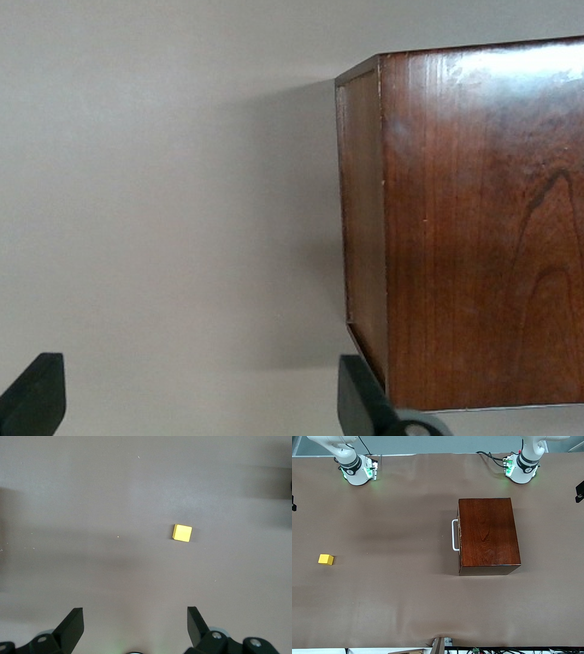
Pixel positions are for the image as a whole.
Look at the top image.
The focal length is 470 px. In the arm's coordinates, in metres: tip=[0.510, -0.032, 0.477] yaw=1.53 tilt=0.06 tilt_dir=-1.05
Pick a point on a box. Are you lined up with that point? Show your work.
Box: pixel (492, 222)
Where the gripper would land: (240, 207)
Gap right in the image ≈ 0.233 m
Gap up in the image ≈ 0.009 m (measured in the arm's xy plane; from this camera angle, the point appears below the landing spot)
Image right, in the arm's axes = (cos(yaw), sin(yaw)) = (cos(1.53), sin(1.53)) = (0.041, 0.999)
Image up, in the arm's axes = (-sin(yaw), cos(yaw)) = (-0.999, 0.041)
Move = gap right × image right + gap up × image up = 0.233 × (0.041, 0.999) + 0.009 × (-0.999, 0.041) = (0.001, 0.233) m
Goal = tip + move = (0.510, -0.032) + (0.001, 0.233) = (0.511, 0.201) m
Distance to move = √(0.001² + 0.233²) = 0.233 m
Lined up (within 0.02 m)? 0.233 ≥ 0.02, so no
